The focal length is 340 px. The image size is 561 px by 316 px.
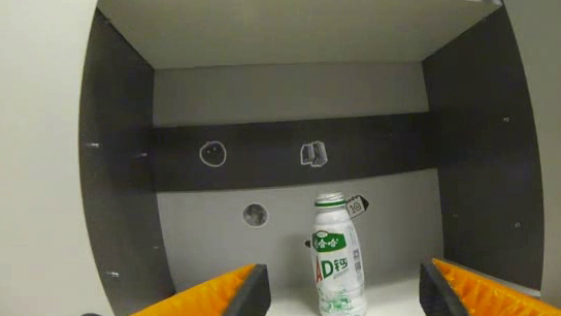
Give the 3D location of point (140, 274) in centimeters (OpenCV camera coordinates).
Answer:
(-19.2, 18.0, 39.3)

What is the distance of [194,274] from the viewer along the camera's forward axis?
53.1cm

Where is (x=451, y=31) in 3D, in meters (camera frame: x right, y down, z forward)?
(0.254, -0.213, 0.414)

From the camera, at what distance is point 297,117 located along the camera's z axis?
1.774 feet

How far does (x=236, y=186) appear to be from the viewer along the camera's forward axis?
1.749 feet

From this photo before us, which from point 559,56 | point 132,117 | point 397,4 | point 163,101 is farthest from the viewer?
point 163,101

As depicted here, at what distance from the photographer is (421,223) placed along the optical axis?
55.6 cm

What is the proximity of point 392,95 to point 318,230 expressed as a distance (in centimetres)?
31.9

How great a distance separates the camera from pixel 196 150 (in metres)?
0.53

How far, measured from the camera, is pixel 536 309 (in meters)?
0.08

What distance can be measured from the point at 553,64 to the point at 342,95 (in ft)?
1.15

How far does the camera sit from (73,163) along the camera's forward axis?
246 millimetres

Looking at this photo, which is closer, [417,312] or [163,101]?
[417,312]

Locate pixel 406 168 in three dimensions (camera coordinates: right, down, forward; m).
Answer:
(0.220, 0.026, 0.551)

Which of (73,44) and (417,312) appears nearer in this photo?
(73,44)

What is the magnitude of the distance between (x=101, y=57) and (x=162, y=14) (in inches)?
3.64

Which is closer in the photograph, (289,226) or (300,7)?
(300,7)

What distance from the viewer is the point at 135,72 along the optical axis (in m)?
0.44

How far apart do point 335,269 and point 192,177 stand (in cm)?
27.9

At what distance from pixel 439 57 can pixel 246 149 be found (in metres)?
0.37

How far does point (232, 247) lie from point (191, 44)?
0.36 m

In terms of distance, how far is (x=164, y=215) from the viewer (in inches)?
20.74

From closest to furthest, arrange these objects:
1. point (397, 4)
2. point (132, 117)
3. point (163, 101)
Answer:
point (397, 4)
point (132, 117)
point (163, 101)
